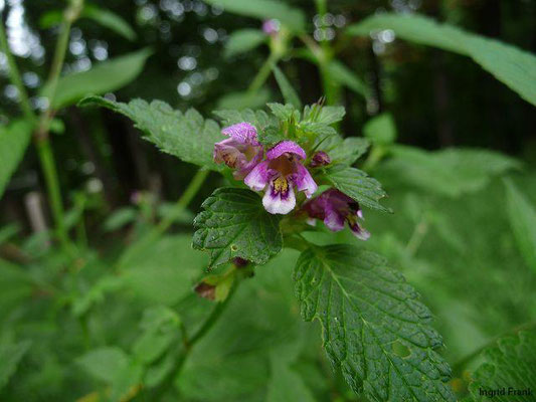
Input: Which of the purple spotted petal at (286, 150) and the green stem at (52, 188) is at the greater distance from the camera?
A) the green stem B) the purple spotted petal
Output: A)
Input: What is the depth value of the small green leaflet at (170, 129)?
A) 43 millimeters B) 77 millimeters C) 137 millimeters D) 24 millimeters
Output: C)
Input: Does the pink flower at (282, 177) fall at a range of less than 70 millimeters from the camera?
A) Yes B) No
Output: B)
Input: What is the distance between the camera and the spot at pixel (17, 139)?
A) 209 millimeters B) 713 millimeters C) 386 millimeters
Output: A)
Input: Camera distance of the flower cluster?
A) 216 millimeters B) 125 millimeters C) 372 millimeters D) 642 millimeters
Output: B)
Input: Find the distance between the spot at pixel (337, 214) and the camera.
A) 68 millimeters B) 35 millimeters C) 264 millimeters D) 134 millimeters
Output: D)
